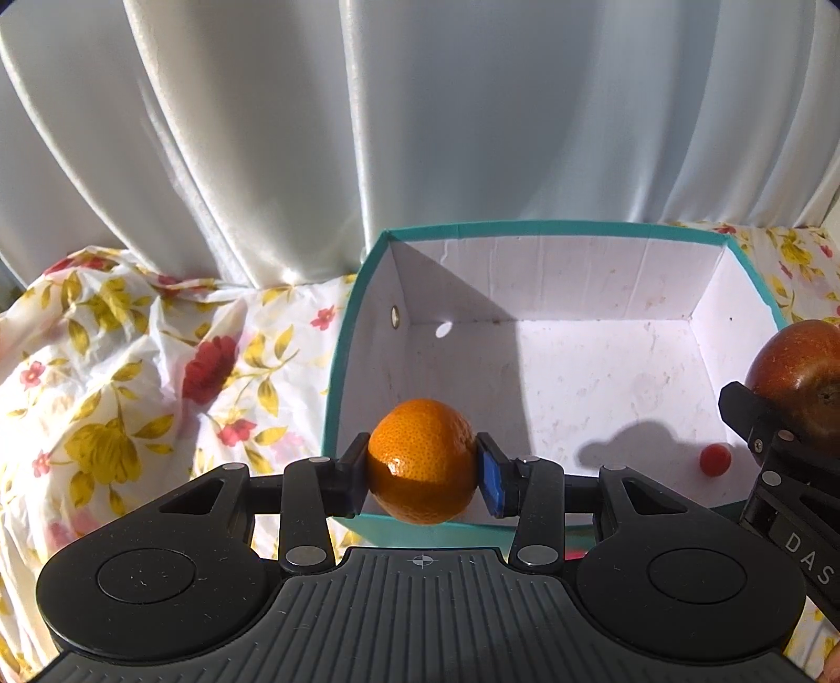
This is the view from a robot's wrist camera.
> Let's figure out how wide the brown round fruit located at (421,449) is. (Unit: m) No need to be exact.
It's about 0.03 m across.
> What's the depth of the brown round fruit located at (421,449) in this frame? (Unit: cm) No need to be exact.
About 12 cm from the camera.
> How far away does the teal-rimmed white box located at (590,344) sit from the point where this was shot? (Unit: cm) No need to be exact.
Estimated at 32 cm.
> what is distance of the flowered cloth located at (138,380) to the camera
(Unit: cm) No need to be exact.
It's roughly 30 cm from the lens.
